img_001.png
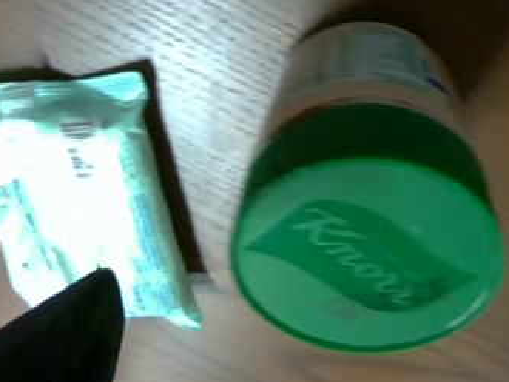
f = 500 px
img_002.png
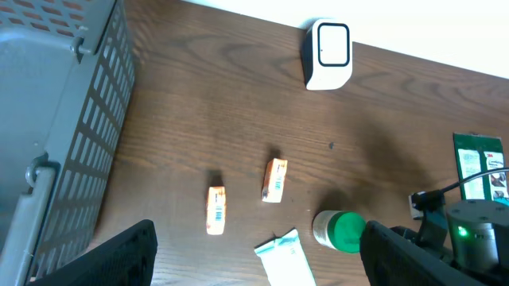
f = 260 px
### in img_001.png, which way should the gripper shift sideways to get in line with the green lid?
right

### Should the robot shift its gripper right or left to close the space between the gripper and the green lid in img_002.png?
right

